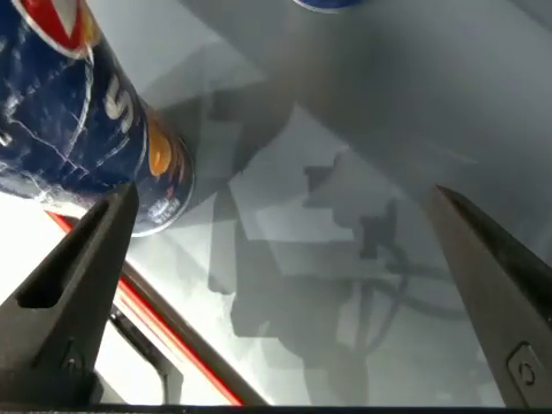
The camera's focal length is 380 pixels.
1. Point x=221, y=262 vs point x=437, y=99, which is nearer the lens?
point x=221, y=262
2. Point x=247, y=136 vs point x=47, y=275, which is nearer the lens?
point x=47, y=275
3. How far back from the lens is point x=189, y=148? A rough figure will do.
24 cm
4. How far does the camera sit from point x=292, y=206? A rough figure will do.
24 cm
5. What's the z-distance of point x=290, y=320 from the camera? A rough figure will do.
23 cm
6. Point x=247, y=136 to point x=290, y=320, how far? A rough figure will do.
12 cm
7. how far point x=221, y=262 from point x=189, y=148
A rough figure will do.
8 cm
